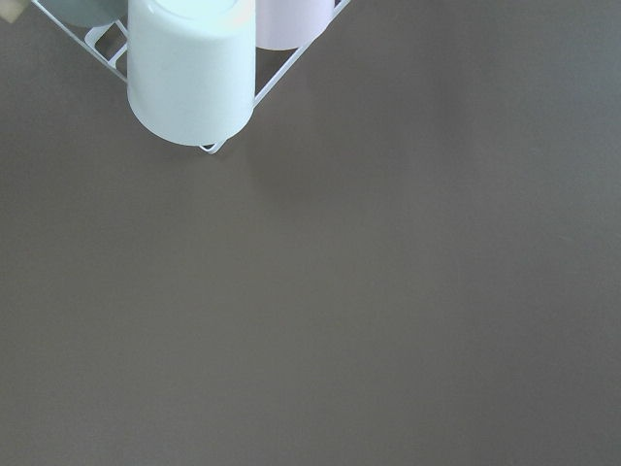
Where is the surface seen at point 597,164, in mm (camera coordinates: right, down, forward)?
(235, -58, 370)

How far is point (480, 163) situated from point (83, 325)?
0.350 metres

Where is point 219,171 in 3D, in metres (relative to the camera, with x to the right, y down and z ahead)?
(-0.074, -0.052, 0.366)

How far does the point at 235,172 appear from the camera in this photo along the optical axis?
1.202 feet

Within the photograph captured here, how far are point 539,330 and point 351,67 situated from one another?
0.265 m

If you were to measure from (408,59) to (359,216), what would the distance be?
13.3 centimetres

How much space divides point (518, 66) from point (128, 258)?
0.354m

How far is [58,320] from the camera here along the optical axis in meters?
0.367

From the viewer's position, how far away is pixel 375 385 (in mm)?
372

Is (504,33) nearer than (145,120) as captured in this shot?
No

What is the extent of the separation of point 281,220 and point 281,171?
0.040 metres

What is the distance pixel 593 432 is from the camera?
375 mm

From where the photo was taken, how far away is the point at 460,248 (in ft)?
1.214

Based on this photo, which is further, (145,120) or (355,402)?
(355,402)

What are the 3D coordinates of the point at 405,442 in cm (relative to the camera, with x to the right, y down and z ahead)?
(7.8, 17.1, 37.3)

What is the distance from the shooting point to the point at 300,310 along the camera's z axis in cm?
37.0

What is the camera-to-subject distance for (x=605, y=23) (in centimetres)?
36.7

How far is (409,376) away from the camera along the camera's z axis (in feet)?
1.221

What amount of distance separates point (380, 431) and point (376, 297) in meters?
0.111

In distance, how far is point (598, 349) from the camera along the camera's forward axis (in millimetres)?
374
